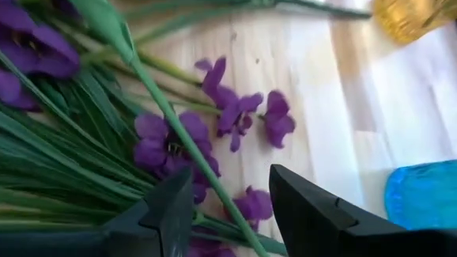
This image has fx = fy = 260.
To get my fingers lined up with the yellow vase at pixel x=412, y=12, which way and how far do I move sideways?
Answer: 0.181 m right
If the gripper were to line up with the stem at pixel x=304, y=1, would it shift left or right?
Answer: right
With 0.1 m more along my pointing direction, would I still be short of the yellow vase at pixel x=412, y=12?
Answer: yes
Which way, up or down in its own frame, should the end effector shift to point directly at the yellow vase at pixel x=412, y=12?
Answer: up
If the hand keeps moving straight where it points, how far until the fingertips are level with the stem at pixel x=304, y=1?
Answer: ~0.146 m
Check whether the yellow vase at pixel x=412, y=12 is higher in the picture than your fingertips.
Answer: yes
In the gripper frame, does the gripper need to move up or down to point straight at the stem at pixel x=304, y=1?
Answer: up
